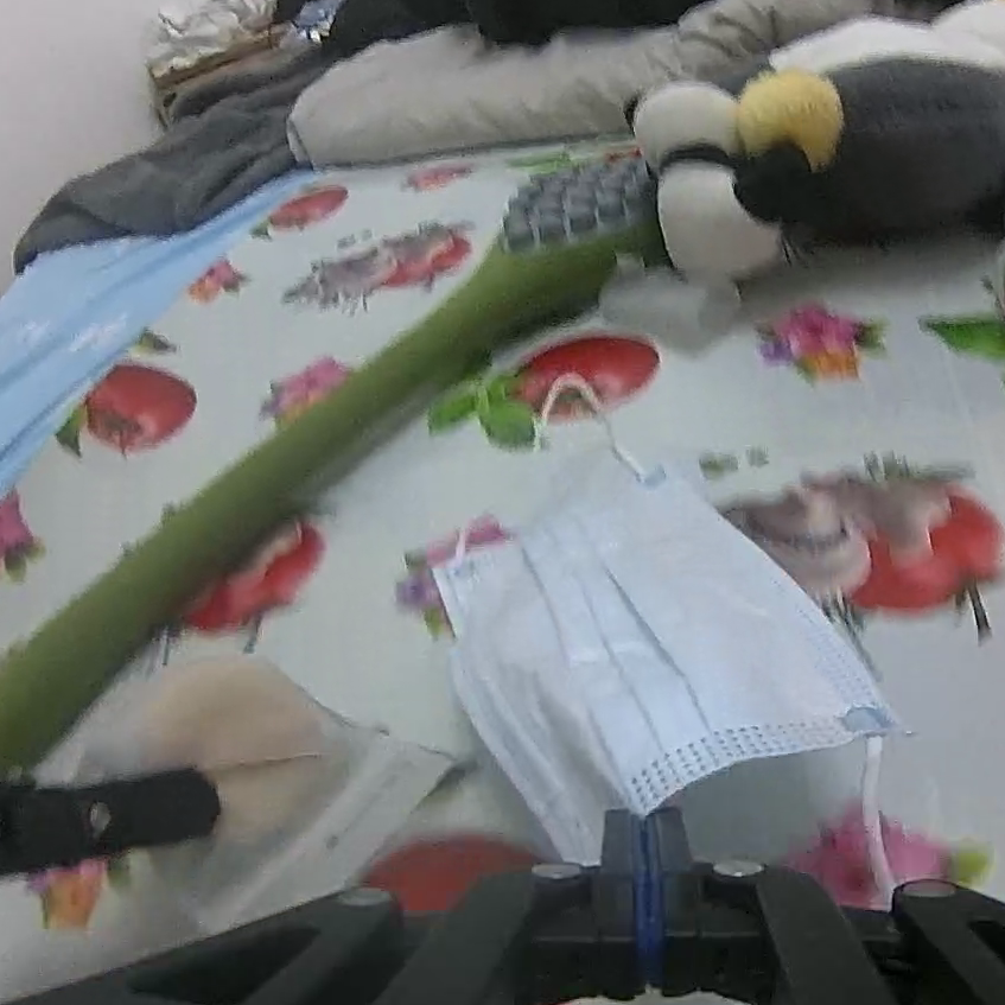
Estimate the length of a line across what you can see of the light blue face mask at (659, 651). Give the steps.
Actual span ≈ 7.7 cm
Opposite edges: (498, 760), (782, 570)
Span in the image = √((782 - 498)² + (760 - 570)²) = 342 px
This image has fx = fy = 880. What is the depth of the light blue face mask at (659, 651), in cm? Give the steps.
Distance from the camera = focal length × actual span / span in the image = 880 × 7.7 / 342 = 19.8 cm
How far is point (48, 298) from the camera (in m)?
0.638
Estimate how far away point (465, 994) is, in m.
0.078
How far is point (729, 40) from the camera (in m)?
0.528
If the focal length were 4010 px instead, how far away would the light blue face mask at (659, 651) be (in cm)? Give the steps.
Distance from the camera = focal length × actual span / span in the image = 4010 × 7.7 / 342 = 90.3 cm
